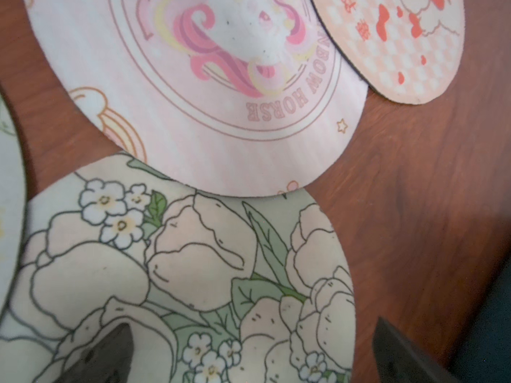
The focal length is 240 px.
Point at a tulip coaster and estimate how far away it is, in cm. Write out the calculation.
Pixel: (222, 276)
Opposite edges: (16, 277), (349, 277)
Size in the image = 349 - 16 = 333 px
True size: about 14.8 cm
Distance from the camera = focal length * true size / size in the image = 240 * 14.8 / 333 = 10.7 cm
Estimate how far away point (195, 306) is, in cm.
10.5
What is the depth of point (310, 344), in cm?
12.7
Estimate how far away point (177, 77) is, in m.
0.106
